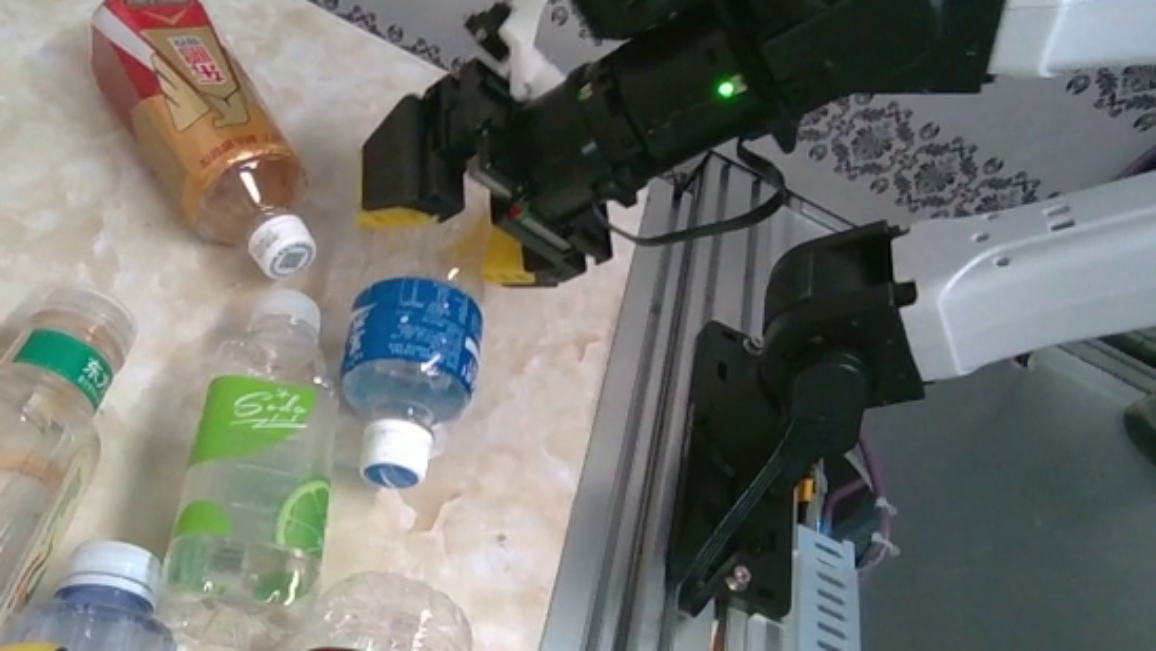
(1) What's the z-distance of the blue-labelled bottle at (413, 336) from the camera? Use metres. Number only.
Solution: 0.372
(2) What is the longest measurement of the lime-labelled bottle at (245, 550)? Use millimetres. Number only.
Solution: 159
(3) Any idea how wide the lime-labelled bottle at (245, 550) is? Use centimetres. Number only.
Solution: 5.3
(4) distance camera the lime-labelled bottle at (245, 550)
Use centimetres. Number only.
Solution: 29.7
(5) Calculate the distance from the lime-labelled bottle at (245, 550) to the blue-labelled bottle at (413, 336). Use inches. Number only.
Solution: 4.9
